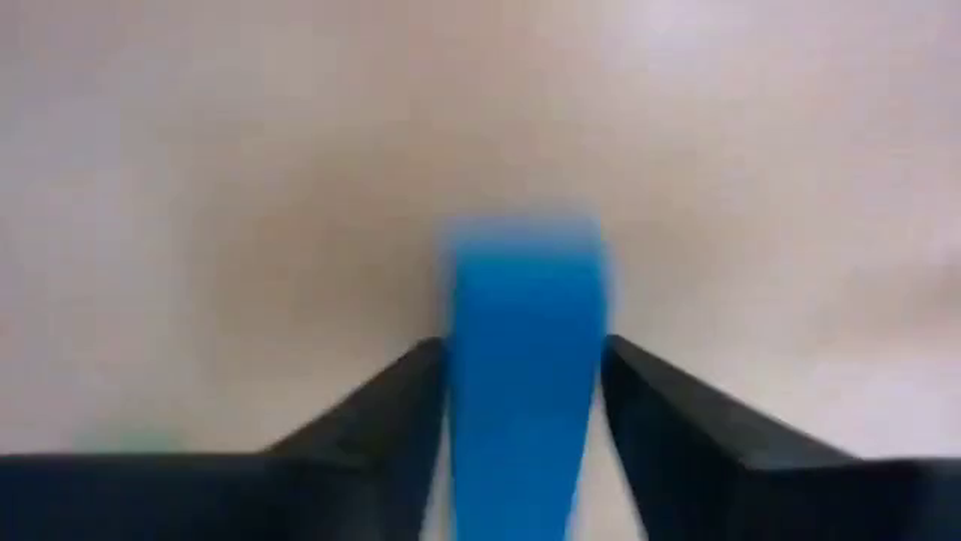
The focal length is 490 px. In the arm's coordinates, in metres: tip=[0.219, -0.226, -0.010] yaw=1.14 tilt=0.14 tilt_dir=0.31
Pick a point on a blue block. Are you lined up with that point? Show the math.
Blue block: pixel (529, 269)
Spot straight below the gripper: (528, 359)
Gap right in the image ≈ -0.004 m
Gap up in the image ≈ 0.029 m
Image right, in the arm's axes = (cos(yaw), sin(yaw)) = (cos(1.14), sin(1.14)) = (0.418, 0.909)
Image up, in the arm's axes = (-sin(yaw), cos(yaw)) = (-0.909, 0.418)
Move = gap right * image right + gap up * image up = -0.004 * (0.418, 0.909) + 0.029 * (-0.909, 0.418) = (-0.028, 0.008) m
Target = tip + move = (0.219, -0.226) + (-0.028, 0.008) = (0.191, -0.218) m
Distance to move = sqrt((-0.028)^2 + 0.008^2) = 0.029 m
Lined up (within 0.02 m)? 0.029 >= 0.02, so no
